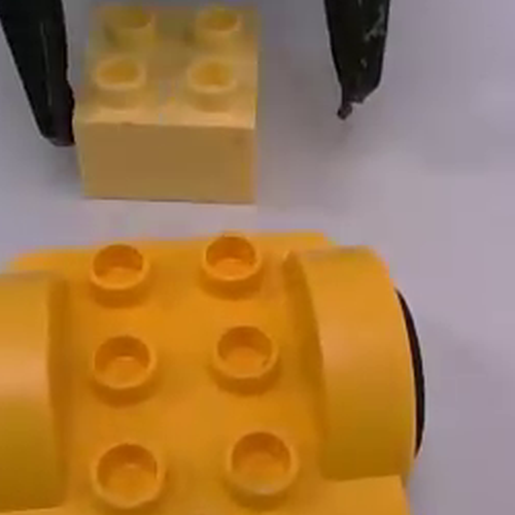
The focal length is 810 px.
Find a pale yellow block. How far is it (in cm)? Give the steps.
Pixel: (165, 153)
Edge pixels: (164, 200), (169, 6)
Size in the image = sqrt((169 - 164)^2 + (200 - 6)^2) = 194 px
True size: about 3.8 cm
Depth = focal length * true size / size in the image = 810 * 3.8 / 194 = 15.9 cm
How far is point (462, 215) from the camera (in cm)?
15.4
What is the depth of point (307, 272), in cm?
10.2
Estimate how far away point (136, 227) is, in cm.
15.2
